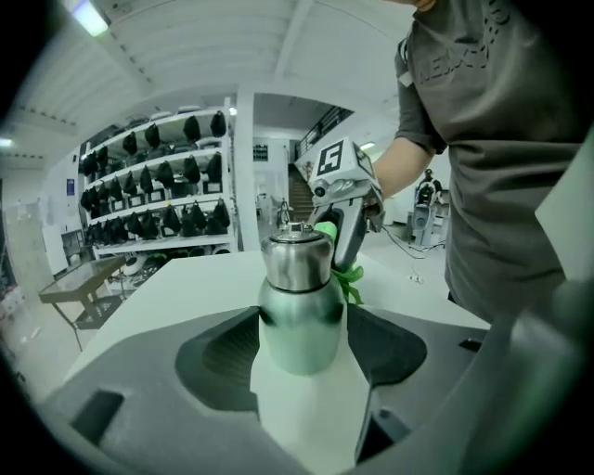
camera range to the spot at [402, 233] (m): 3.04
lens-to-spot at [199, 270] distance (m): 0.32
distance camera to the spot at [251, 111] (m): 1.45
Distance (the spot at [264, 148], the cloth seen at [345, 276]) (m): 8.90
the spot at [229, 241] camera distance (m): 1.30
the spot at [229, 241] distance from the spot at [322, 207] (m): 1.31
